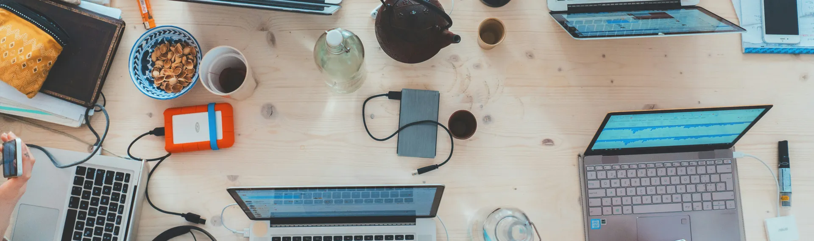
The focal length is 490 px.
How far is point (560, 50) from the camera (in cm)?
99.0
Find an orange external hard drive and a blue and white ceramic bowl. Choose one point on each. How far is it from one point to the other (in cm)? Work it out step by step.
Orange external hard drive: at (199, 128), depth ≈ 93.0 cm
Blue and white ceramic bowl: at (146, 63), depth ≈ 91.4 cm
Gap in the image plane ≈ 15.2 cm
Depth gap = 93.0 − 91.4 = 1.6 cm
Distance = √(gap in the image plane² + depth gap²) = √(15.2² + 1.6²) = 15.3 cm
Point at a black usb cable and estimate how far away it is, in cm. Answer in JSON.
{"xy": [160, 160], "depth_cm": 94.3}
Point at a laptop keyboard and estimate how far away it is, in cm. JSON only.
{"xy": [660, 186], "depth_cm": 94.6}
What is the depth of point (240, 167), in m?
0.945
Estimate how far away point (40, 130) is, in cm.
94.4
